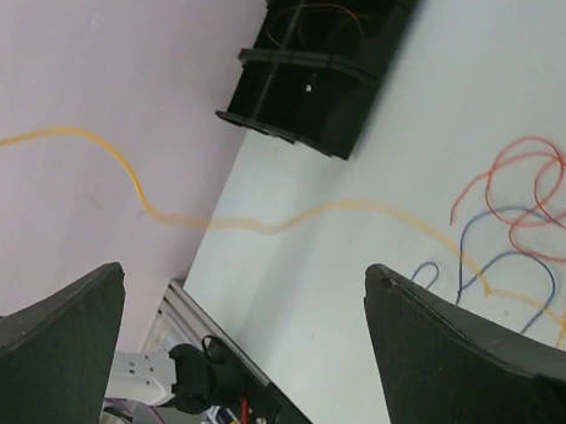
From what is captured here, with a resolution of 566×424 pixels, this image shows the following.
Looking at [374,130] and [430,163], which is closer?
[430,163]

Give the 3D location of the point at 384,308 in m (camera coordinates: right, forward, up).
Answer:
(0.027, 0.129, -0.026)

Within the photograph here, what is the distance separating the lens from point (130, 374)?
1.975 feet

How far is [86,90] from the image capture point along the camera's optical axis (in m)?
0.775

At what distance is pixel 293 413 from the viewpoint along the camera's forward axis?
26.23 inches

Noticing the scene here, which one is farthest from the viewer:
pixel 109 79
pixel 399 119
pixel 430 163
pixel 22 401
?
pixel 109 79

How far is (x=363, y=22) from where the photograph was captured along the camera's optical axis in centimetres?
72.5

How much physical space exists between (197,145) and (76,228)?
276mm

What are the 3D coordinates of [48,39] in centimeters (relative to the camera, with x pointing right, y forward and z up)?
(-36.6, 71.7, 26.8)

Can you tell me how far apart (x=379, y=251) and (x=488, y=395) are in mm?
569

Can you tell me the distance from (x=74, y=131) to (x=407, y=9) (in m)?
0.555

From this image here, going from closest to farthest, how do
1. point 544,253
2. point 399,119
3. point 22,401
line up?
1. point 22,401
2. point 544,253
3. point 399,119

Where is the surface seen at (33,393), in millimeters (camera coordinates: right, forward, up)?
(-45, 83, -33)

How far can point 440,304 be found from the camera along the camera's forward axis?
10.8cm

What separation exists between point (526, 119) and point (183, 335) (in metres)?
0.683

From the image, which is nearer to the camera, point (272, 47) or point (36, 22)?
point (36, 22)

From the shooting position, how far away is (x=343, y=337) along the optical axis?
64.2 cm

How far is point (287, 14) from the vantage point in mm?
836

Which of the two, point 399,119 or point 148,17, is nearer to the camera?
point 399,119

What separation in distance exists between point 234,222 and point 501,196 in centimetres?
48.1

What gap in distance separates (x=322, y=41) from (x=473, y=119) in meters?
0.309

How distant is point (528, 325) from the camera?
1.591 feet

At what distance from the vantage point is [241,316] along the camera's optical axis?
80.5 cm
